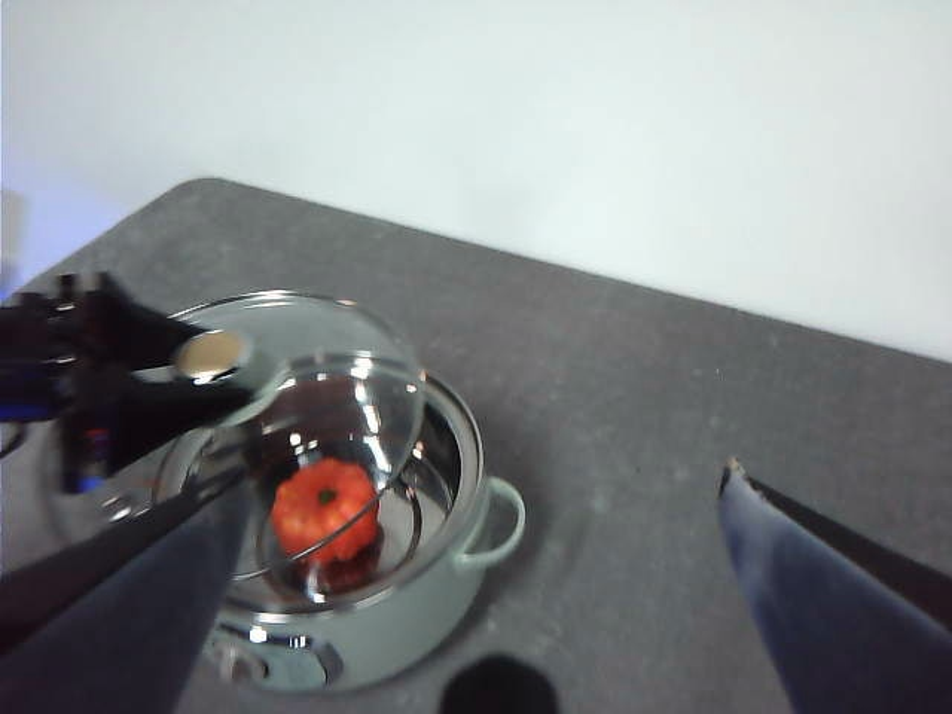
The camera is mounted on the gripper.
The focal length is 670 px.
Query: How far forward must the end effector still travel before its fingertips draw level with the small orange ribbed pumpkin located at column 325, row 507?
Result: 30.5 cm
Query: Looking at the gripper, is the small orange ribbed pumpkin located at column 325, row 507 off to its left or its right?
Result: left
